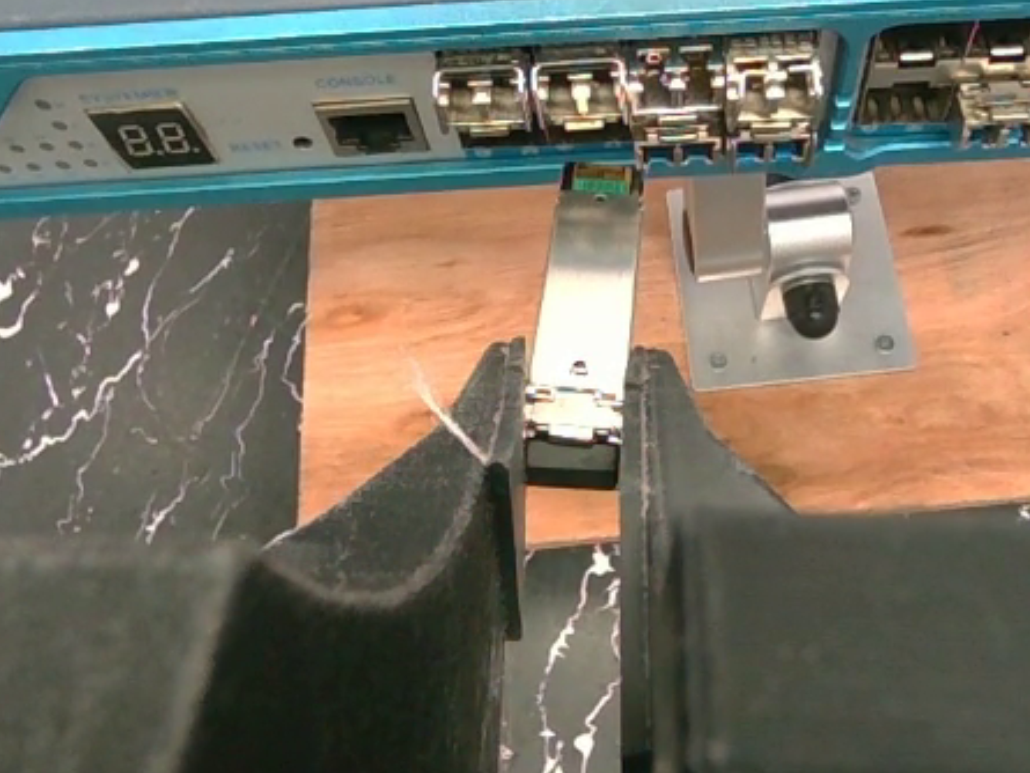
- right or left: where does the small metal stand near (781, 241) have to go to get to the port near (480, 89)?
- left
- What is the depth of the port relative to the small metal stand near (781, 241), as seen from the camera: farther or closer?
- closer
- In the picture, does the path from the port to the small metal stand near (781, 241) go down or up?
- down
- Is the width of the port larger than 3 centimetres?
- no
